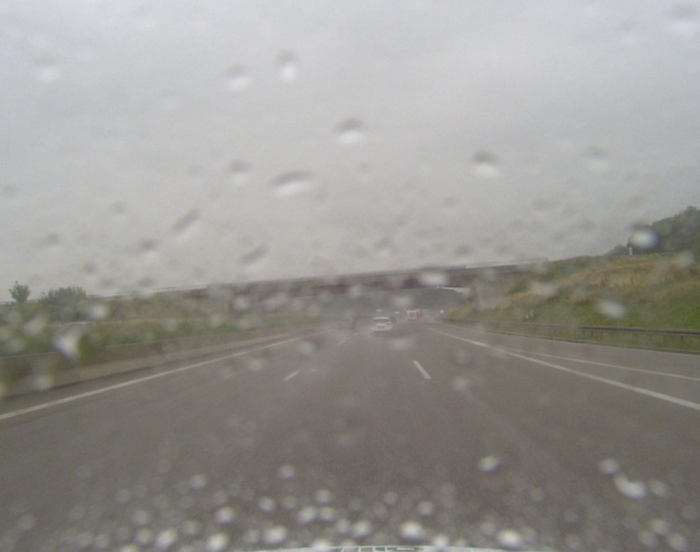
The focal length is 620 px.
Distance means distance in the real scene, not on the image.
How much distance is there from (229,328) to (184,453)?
24887mm

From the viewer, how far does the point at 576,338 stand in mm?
35304

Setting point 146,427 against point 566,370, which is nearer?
point 146,427

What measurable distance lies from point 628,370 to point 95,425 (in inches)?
520

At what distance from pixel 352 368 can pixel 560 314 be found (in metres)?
37.7

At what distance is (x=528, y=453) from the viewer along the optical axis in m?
6.55

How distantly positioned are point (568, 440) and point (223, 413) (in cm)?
535

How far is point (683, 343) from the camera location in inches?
990

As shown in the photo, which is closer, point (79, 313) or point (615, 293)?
point (615, 293)

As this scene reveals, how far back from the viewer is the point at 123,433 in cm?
823

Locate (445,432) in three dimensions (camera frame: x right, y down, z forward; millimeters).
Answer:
(1237, 2004, 7834)

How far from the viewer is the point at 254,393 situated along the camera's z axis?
12.7 m

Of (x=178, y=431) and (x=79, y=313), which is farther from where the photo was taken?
(x=79, y=313)

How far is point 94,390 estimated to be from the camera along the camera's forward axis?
13.3m

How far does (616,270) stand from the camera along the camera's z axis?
254 feet

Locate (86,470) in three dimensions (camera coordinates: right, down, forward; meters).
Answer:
(-2.70, 1.97, 6.30)

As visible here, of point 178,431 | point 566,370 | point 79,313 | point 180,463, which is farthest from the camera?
point 79,313

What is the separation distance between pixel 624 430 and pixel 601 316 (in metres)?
36.1

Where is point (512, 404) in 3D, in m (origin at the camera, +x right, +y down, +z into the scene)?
(2.71, 2.12, 10.13)

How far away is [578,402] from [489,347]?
59.0 ft

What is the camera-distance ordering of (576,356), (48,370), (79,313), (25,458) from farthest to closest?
(79,313) → (576,356) → (48,370) → (25,458)

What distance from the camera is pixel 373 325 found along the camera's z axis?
45298mm

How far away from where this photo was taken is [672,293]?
35563 millimetres
